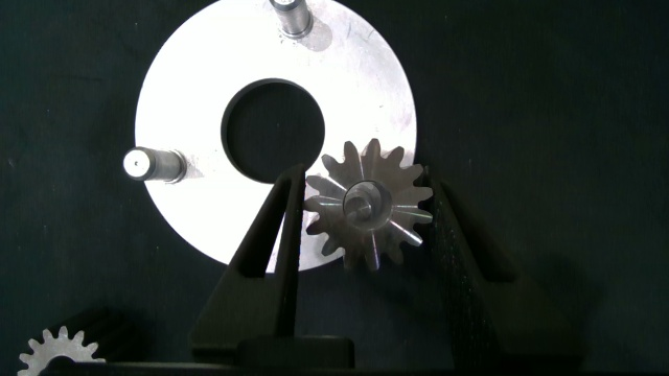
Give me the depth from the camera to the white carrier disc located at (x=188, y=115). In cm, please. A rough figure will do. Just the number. 16
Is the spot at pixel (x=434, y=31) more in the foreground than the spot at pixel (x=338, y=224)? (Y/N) N
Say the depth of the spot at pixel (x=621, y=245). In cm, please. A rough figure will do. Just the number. 17
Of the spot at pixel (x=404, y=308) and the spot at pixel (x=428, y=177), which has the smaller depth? spot at pixel (x=428, y=177)
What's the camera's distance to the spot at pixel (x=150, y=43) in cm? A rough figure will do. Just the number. 17
